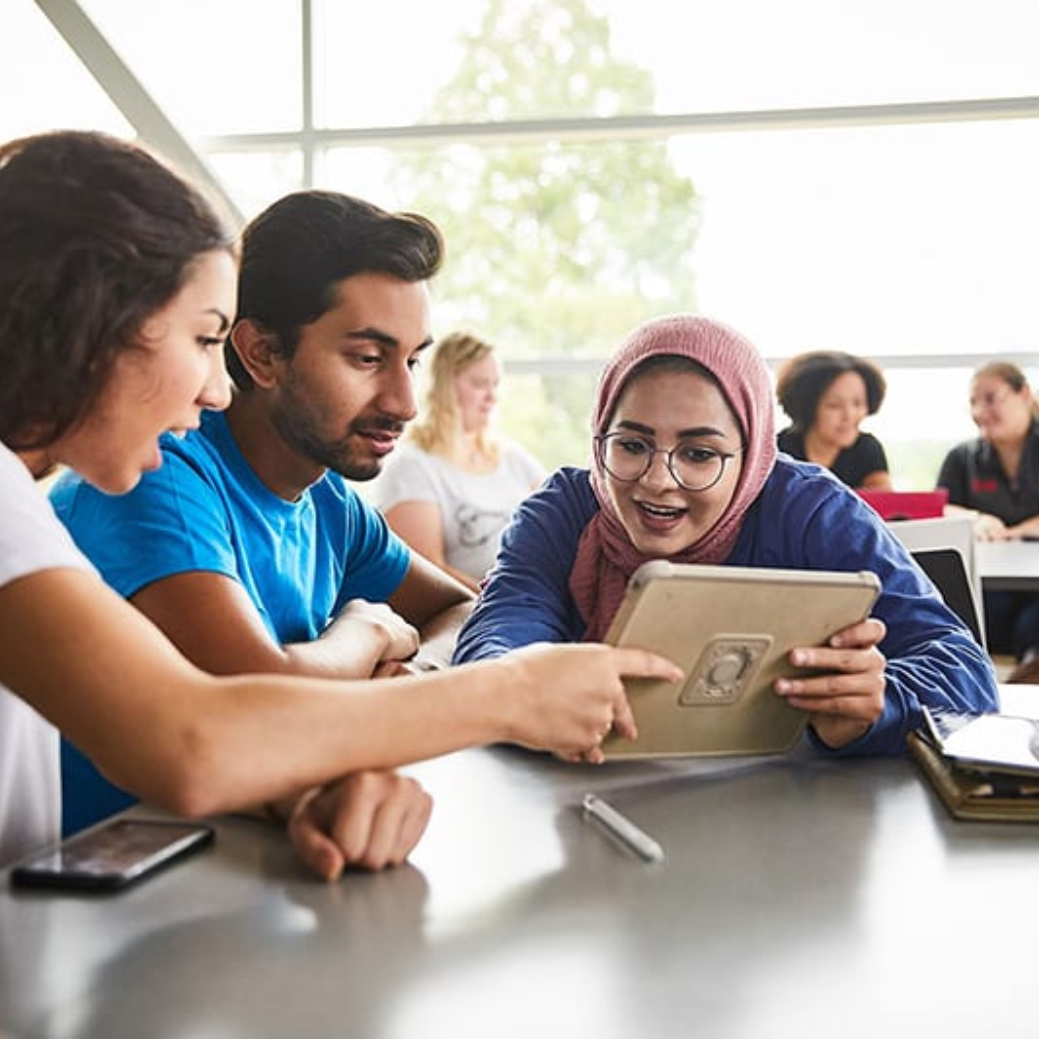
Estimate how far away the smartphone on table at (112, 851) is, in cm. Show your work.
Edge pixels: (10, 883), (214, 834)
True span ~ 16.6 cm
Apparent span = sqrt((214 - 10)**2 + (883 - 834)**2) = 210 px
Focal length ~ 1450 px
Distance from the camera = focal length * true span / apparent span = 1450 * 16.6 / 210 = 114.6 cm
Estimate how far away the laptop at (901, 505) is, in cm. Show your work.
Edge pixels: (860, 497), (946, 496)
True span ~ 23.3 cm
Apparent span = sqrt((946 - 860)**2 + (497 - 496)**2) = 86 px
Distance from the camera = focal length * true span / apparent span = 1450 * 23.3 / 86 = 392.8 cm
